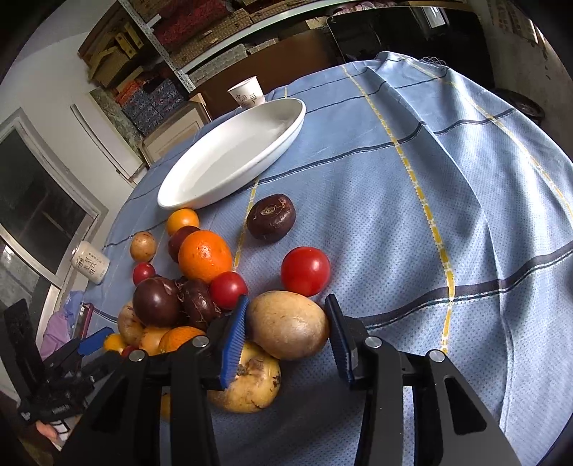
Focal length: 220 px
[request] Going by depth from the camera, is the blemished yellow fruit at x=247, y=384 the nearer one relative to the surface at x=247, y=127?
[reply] Yes.
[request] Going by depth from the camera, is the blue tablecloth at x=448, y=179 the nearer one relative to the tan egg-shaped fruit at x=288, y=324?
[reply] No.
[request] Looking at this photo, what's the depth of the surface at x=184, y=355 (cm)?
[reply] 6.8 centimeters.
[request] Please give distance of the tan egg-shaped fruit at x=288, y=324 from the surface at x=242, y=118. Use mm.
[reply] 395 millimeters.
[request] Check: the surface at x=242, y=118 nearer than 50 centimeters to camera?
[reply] Yes.
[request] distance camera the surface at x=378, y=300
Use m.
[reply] 0.117 meters.
